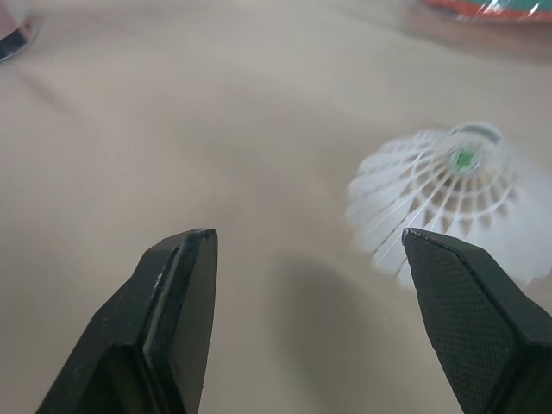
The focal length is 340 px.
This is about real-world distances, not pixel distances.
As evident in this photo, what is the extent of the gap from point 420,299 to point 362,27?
7.78 inches

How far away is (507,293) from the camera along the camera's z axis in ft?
0.208

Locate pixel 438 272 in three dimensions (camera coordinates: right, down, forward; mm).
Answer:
(39, 15, 81)

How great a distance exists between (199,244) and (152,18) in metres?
0.217

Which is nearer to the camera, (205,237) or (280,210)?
(205,237)

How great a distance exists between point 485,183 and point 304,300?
0.095 meters

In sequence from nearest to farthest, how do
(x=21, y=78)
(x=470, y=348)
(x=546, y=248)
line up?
1. (x=470, y=348)
2. (x=546, y=248)
3. (x=21, y=78)

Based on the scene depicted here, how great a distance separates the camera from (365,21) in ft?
0.746

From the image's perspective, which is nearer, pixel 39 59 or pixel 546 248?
pixel 546 248

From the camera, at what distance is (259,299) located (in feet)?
0.348

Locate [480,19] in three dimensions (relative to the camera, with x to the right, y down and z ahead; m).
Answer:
(0.129, -0.119, 0.207)

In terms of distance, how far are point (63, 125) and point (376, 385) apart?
17.5cm

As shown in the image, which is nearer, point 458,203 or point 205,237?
point 205,237

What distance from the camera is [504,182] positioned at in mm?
141

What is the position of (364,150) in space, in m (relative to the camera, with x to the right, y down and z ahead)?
(0.040, -0.026, 0.152)

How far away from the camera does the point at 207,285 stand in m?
0.082

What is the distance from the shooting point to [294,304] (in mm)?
106

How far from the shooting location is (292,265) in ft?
0.382

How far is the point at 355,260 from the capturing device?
0.388ft

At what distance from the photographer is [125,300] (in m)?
0.061

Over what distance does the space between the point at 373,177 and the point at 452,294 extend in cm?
7.6

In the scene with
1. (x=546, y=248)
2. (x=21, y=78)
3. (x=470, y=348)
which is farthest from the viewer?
(x=21, y=78)

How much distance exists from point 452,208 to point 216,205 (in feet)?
0.310
